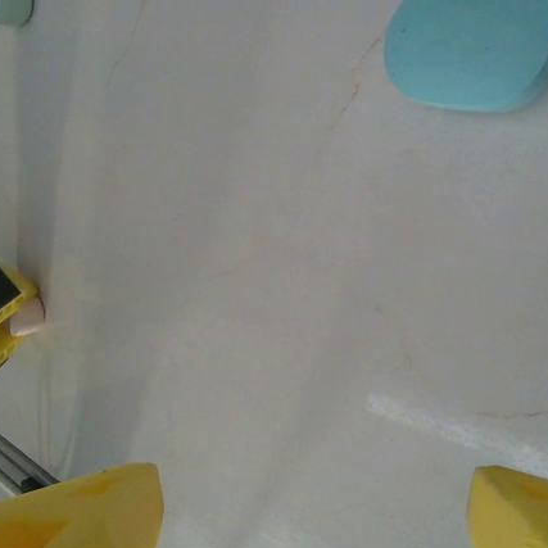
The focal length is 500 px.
The gripper is lined up with the blue case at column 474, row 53 once it moves 5 cm right and 7 cm up.
The approach depth from the fingertips to the blue case is about 12 cm.
